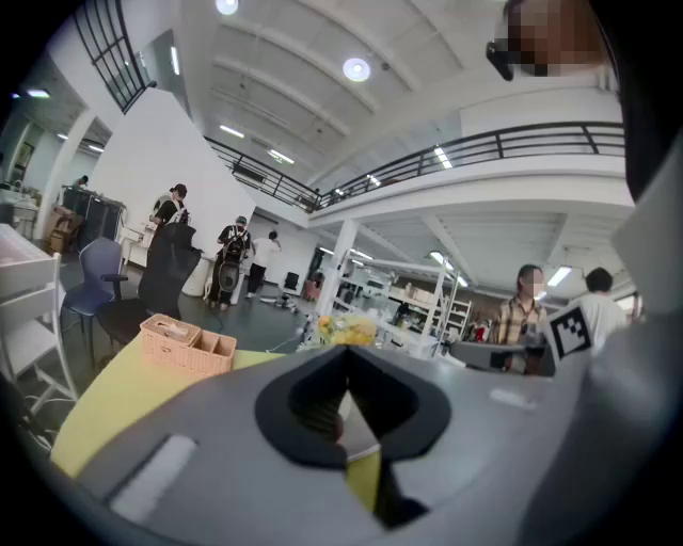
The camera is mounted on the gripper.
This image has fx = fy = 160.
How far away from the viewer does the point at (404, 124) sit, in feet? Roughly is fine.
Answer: 10
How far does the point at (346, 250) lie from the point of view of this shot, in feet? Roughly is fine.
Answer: 11
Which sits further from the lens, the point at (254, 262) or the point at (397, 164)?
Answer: point at (254, 262)
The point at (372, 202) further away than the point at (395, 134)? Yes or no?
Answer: no
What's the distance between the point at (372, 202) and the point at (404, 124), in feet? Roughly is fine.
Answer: 8
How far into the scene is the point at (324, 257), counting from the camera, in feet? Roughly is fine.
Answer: 19
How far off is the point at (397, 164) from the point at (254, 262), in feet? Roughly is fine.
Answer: 13
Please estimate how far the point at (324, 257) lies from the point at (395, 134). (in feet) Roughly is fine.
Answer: 15
